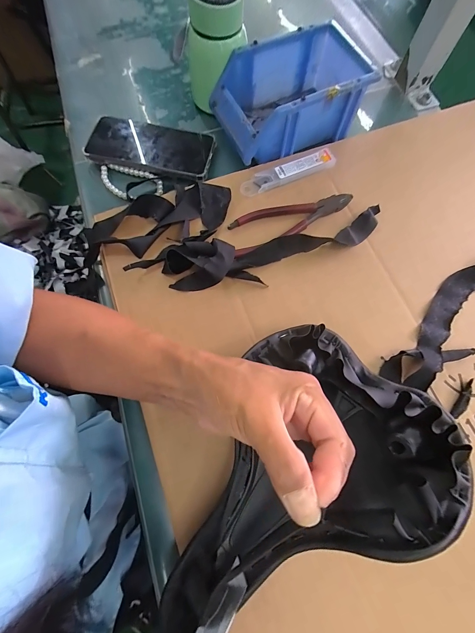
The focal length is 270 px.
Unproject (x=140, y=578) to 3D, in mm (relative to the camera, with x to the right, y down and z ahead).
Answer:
(-128, 348, 358)

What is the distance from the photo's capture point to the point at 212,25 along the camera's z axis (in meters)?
0.33

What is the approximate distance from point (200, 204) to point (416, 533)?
1.137 ft

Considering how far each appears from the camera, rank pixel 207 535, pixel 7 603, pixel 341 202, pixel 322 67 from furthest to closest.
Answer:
1. pixel 322 67
2. pixel 341 202
3. pixel 207 535
4. pixel 7 603

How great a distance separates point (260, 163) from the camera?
1.189 ft

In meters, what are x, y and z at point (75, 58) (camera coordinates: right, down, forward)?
(-0.274, -0.436, 0.456)

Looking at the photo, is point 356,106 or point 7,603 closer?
point 7,603

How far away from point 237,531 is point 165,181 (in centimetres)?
38.6

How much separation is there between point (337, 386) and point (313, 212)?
210mm

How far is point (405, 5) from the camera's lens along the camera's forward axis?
54.6cm

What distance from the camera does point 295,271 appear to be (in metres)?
0.31

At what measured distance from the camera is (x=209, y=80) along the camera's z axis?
1.206ft

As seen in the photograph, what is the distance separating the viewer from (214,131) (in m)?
0.40

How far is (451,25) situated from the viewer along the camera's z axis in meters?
0.35

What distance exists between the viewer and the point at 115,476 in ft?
1.17

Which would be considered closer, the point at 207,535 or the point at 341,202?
the point at 207,535

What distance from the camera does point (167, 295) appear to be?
29.7 cm

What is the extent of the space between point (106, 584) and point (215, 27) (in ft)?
2.26

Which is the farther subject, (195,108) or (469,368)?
(195,108)

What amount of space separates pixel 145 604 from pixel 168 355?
0.40 metres

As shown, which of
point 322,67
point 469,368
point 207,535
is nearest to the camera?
point 207,535

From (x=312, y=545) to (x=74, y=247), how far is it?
125.5cm

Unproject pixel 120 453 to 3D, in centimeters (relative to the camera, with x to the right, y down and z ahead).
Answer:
(-16.4, 19.3, 37.9)
